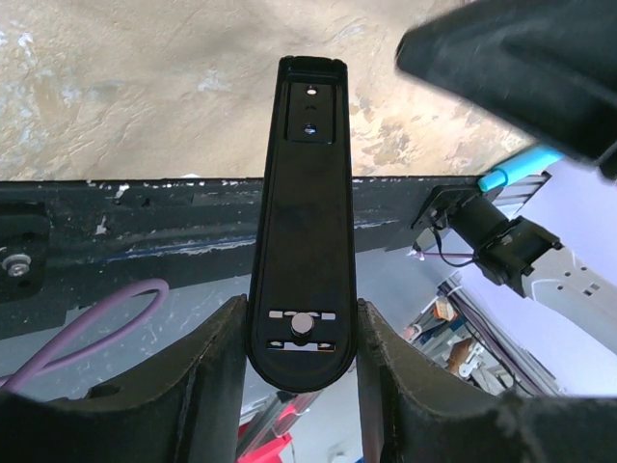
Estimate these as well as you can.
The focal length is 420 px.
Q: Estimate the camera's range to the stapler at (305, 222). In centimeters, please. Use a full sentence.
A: Relative to the camera, the stapler at (305, 222) sits at a depth of 15.7 centimetres.
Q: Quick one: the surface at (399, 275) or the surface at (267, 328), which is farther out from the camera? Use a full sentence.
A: Of the surface at (267, 328) and the surface at (399, 275), the more distant from the viewpoint is the surface at (399, 275).
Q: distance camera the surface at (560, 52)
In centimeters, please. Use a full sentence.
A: Looking through the camera, the surface at (560, 52) is about 12.9 centimetres away.
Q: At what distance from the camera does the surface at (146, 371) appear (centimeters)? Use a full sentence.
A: In this image, the depth of the surface at (146, 371) is roughly 8.2 centimetres.
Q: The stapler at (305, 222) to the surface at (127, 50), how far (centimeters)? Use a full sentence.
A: The distance from the stapler at (305, 222) to the surface at (127, 50) is 12.3 centimetres.
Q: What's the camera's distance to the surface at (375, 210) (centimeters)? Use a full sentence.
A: The distance between the lens and the surface at (375, 210) is 45.7 centimetres.
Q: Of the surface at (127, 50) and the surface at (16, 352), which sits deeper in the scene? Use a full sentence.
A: Ranking the surface at (127, 50) and the surface at (16, 352) by depth, the farther comes out as the surface at (16, 352).
